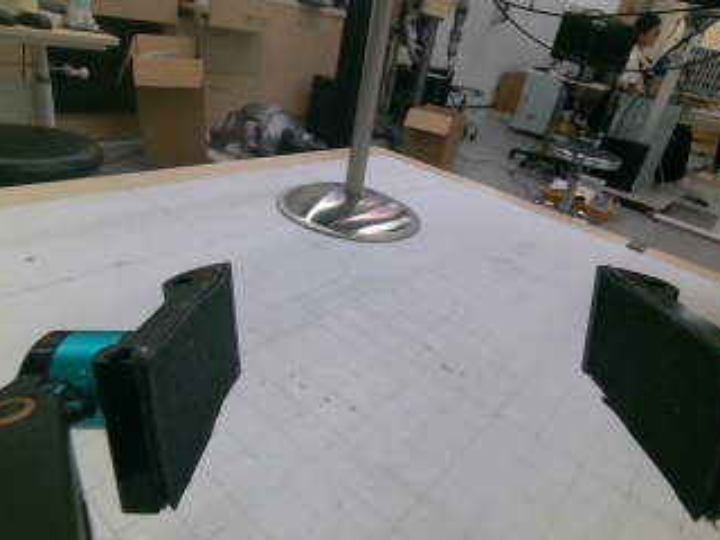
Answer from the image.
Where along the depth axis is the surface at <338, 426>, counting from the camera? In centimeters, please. Around 24.0 centimeters
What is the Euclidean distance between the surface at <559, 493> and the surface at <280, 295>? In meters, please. Around 0.204 meters
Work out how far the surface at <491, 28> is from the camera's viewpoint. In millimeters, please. Around 3815 millimeters
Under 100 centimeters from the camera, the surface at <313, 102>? No
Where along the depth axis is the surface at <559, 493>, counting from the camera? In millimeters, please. Around 227 millimeters
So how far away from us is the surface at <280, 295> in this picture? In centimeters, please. Around 33.7 centimeters
